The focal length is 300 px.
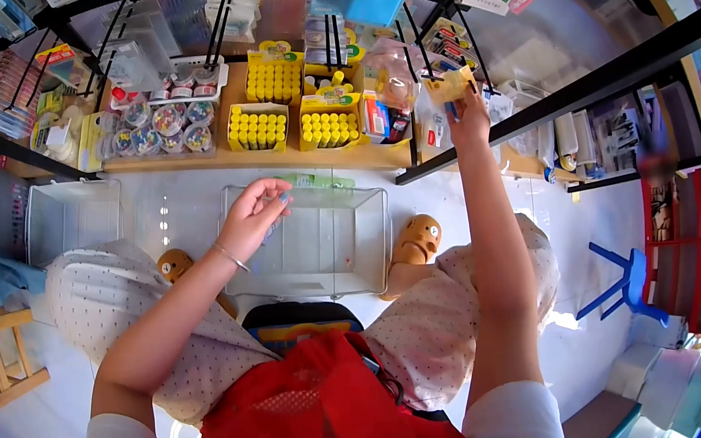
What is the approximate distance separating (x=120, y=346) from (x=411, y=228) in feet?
2.313

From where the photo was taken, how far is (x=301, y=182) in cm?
71.4

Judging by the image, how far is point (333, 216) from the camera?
30.63 inches

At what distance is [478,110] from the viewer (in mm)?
397

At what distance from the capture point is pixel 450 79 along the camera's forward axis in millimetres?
417

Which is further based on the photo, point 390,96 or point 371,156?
point 371,156

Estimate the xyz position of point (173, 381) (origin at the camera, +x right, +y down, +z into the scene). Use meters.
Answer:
(-0.238, 0.234, 0.314)

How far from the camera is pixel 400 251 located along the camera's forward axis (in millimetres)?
762

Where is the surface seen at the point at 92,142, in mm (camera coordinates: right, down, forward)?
(-638, -194, 515)

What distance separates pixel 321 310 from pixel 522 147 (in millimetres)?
772

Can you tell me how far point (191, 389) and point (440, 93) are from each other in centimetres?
60.0

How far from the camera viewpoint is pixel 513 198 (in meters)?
0.961

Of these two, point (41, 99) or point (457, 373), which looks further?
point (41, 99)

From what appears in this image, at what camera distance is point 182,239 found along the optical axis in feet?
2.364

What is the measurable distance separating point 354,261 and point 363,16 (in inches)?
25.49

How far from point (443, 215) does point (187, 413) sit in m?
0.794

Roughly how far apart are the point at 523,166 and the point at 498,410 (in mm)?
817

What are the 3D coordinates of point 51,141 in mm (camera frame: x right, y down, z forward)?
(-725, -195, 423)

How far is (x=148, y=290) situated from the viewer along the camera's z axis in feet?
1.138

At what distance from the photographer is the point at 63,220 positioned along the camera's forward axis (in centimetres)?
55.3
